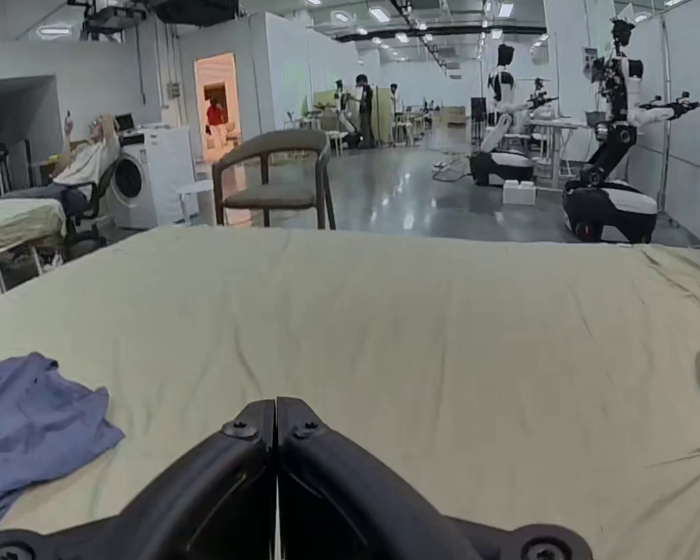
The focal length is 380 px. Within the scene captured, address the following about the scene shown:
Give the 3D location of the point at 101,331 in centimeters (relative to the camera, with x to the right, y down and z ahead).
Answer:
(-48.4, 11.5, 63.7)

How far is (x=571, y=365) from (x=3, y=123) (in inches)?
382.78

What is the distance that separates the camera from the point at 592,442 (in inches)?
15.67

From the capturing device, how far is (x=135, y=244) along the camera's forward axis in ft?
3.720

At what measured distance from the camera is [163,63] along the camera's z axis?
21.135 feet

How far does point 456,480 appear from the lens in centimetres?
37.9

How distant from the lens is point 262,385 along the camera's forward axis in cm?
52.8

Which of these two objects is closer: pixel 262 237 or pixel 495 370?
pixel 495 370

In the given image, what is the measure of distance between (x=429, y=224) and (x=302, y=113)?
17.751 feet

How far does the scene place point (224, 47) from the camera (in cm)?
639.7

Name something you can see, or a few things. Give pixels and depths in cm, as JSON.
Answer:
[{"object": "shirt", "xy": [3, 432], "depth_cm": 34.0}]

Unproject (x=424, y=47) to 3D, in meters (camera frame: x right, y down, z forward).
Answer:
(1.726, -4.732, 6.851)

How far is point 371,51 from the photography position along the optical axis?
7118 mm

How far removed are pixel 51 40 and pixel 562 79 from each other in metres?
9.078

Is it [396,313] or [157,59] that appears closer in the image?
[396,313]

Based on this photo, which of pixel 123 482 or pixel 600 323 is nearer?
pixel 123 482

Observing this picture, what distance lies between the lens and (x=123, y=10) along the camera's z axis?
208.68 inches

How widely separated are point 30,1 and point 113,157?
613.0cm
